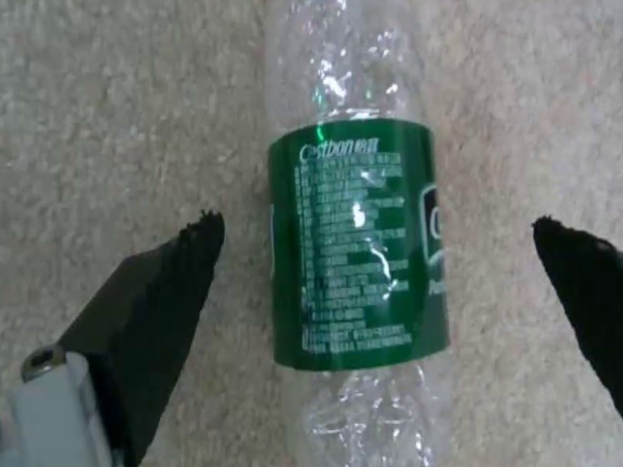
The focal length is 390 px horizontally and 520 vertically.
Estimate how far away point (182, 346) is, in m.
0.098
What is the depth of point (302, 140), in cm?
11.9
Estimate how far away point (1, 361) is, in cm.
12.2
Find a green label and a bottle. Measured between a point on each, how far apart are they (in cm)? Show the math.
Green label: at (356, 240), depth ≈ 11.3 cm
Bottle: at (362, 337), depth ≈ 11.0 cm
Offset across the image ≈ 2.1 cm
Depth offset = 11.3 − 11.0 = 0.3 cm
Straight-line distance = √(offset across the image² + depth offset²) = √(2.1² + 0.3²) = 2.1 cm
